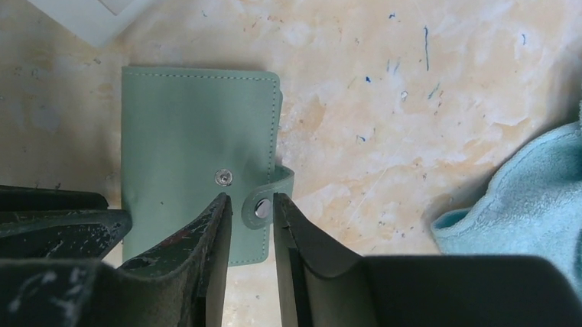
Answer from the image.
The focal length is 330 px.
Estimate how much forward motion is left before the fingertips draw even with the light blue towel at <525, 219>. Measure in centimeters. A rough figure will do. Leave out the unit.
=> 2
Is the light blue towel at <525, 219> sitting left or right of the fingertips?
=> right
